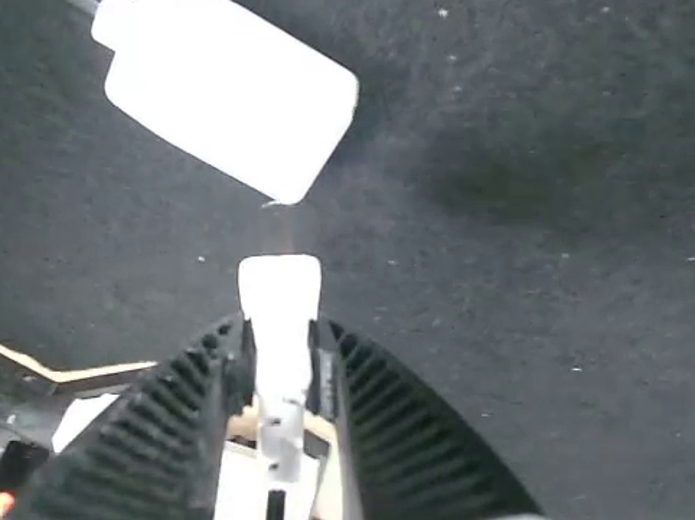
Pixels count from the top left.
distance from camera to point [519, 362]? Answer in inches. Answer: 8.1
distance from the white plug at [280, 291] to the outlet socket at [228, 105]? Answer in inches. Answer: 1.6
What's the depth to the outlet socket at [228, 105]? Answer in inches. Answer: 5.2
